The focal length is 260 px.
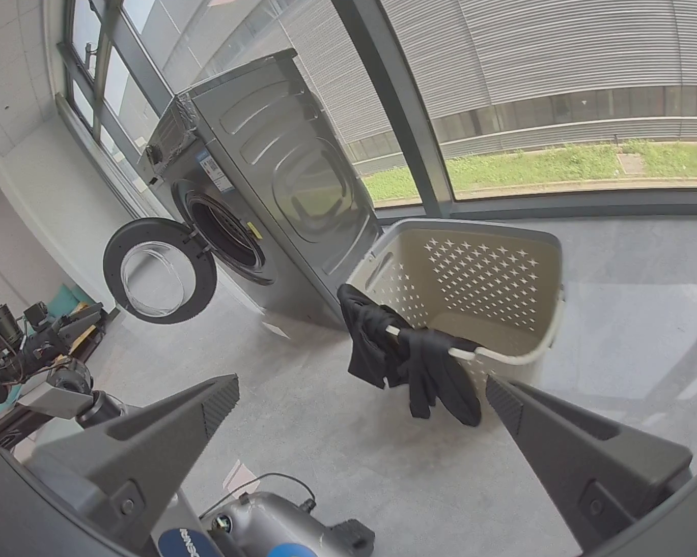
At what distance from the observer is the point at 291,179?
0.649m

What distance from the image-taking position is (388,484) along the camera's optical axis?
548mm

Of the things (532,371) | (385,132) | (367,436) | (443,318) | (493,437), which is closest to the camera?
(532,371)

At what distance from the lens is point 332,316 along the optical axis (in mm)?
852

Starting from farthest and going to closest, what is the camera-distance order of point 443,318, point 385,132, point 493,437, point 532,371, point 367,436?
point 385,132
point 443,318
point 367,436
point 493,437
point 532,371

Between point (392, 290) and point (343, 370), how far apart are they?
35.2cm

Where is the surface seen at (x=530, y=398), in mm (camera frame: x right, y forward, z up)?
(62, 77, -43)

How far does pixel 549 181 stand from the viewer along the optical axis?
77.9cm

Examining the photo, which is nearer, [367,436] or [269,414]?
[367,436]

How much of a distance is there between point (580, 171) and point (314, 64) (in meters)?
1.079

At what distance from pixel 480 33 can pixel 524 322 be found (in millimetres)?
827

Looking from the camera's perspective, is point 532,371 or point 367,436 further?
point 367,436

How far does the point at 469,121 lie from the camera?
766 millimetres

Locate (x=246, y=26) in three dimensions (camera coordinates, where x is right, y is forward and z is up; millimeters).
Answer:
(-454, 785, 1065)

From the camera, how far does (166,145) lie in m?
0.532

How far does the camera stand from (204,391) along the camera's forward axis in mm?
86

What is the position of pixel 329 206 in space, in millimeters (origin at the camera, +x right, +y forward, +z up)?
(-58, 762, 211)

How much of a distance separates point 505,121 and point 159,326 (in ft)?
7.880

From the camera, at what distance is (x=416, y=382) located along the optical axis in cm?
44.1

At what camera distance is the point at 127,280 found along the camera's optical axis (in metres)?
0.868

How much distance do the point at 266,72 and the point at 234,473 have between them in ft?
3.899

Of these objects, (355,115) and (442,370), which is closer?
(442,370)

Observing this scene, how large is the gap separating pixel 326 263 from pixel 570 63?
94.6 centimetres
